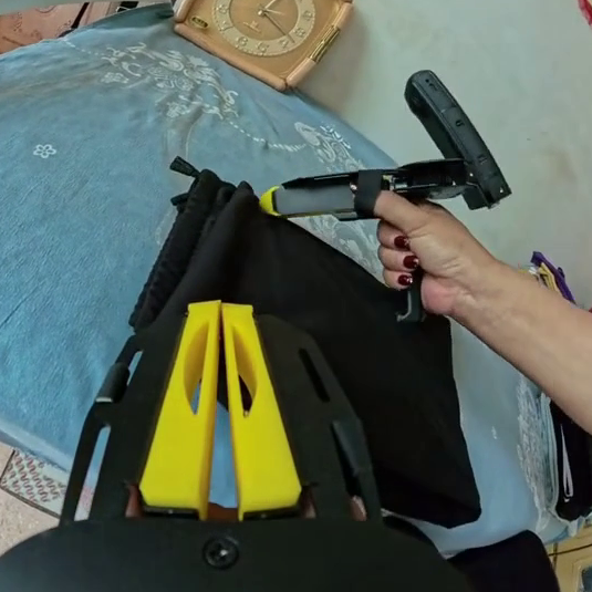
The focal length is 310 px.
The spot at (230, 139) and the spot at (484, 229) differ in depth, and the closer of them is the spot at (230, 139).
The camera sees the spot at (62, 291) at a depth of 0.264 metres.
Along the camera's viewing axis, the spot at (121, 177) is 0.399 metres out.
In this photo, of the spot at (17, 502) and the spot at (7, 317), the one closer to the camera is the spot at (7, 317).
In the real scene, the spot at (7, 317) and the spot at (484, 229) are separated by 2.086 metres, point to point.
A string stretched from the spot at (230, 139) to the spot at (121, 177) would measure 0.353 metres.
